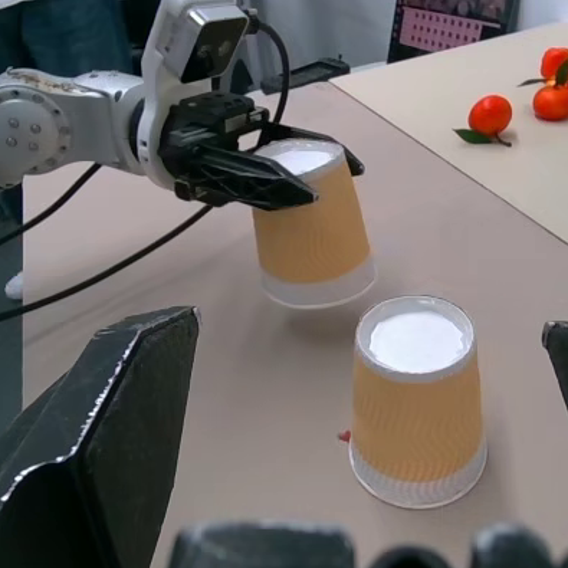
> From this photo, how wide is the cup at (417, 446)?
~5.8 cm.
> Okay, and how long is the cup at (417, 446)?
~10.1 cm.
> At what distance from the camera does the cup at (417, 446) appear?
~25.5 cm.
